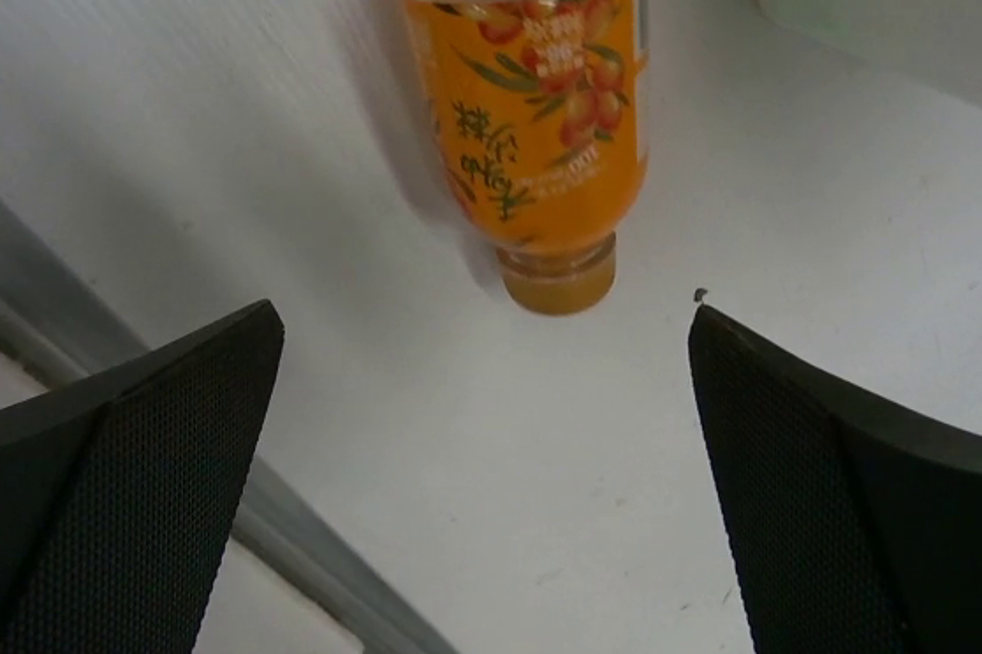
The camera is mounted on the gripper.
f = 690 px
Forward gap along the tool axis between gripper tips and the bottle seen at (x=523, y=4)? 0.049 m
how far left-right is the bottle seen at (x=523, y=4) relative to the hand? right by 0.009 m
